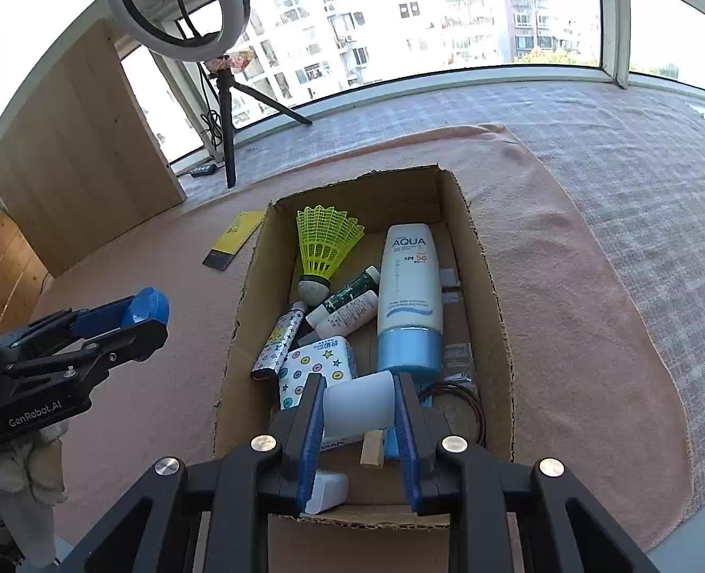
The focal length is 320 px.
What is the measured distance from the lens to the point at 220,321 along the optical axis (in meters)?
0.316

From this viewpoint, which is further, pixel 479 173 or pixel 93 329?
pixel 479 173

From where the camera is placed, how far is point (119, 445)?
0.845ft

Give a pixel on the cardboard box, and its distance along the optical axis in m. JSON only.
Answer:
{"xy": [492, 302], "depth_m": 0.178}

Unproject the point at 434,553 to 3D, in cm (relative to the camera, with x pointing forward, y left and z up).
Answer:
(14.9, -5.2, -17.0)

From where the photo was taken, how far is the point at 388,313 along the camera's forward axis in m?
0.222

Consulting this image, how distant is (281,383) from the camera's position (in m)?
0.217

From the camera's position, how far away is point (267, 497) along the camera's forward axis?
6.3cm

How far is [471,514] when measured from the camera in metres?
0.051

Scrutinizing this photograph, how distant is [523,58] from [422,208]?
0.532 m

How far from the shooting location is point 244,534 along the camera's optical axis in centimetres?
4.7

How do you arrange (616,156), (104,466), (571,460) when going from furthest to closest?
(616,156), (104,466), (571,460)

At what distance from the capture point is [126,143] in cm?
42.7

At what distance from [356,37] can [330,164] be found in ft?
0.987

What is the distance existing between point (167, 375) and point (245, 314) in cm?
15.1

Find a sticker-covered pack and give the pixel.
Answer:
(317,365)

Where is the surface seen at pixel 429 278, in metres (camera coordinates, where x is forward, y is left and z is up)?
(0.232, -0.057, 0.006)

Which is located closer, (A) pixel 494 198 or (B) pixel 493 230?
(B) pixel 493 230

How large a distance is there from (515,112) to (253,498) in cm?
56.2
